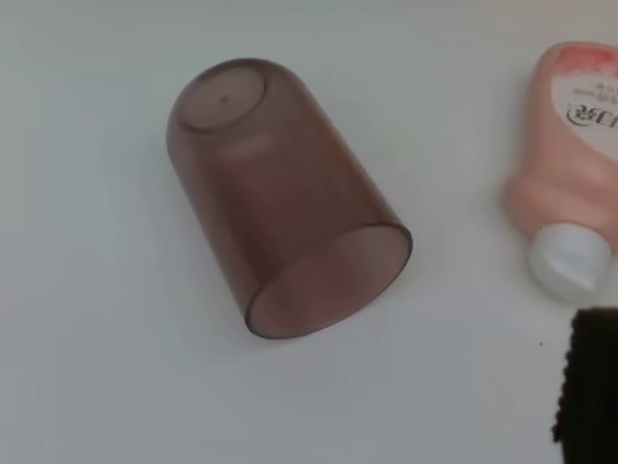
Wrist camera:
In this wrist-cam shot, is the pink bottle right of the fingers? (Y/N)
Y
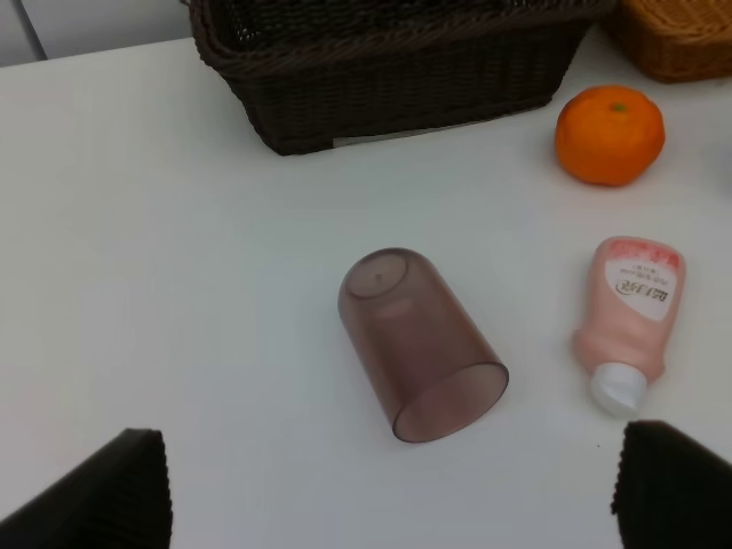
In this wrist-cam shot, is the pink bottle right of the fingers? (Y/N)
Y
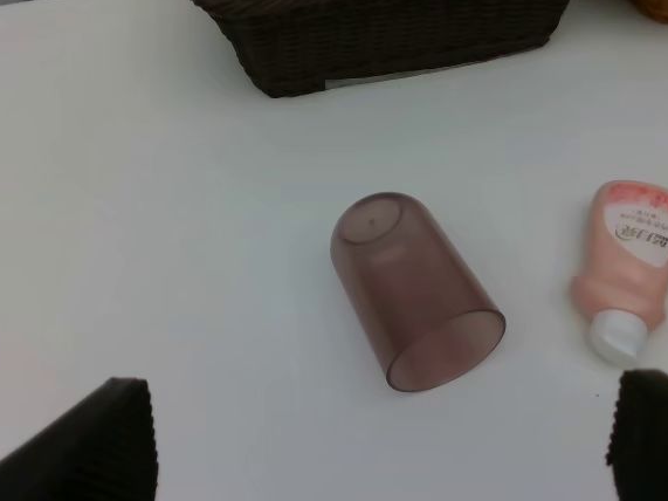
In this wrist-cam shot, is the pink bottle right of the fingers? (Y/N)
Y
